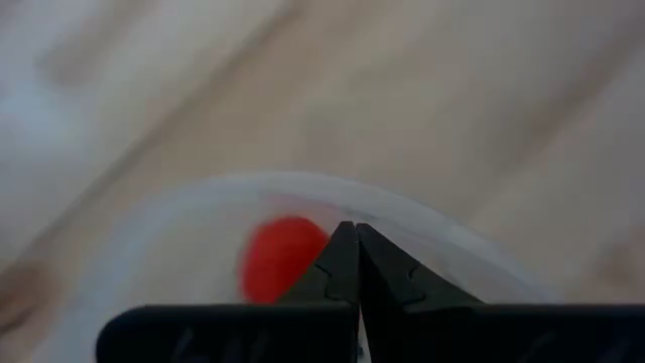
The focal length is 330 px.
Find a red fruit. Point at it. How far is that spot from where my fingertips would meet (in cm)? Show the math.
Where the fingertips would meet: at (355, 241), depth: about 11.0 cm
Red fruit: at (287, 242), depth: about 15.3 cm
Forward = object depth - fingertip depth = 15.3 - 11.0 = 4.3 cm
Right of the fingertips: about -2.8 cm
Down from the fingertips: about 0.8 cm
Straight-line distance = sqrt(forward^2 + right^2 + down^2) = sqrt(4.3^2 + (-2.8)^2 + 0.8^2) = 5.2 cm
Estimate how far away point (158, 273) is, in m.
0.164
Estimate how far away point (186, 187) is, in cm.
16.8
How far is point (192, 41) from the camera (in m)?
0.181
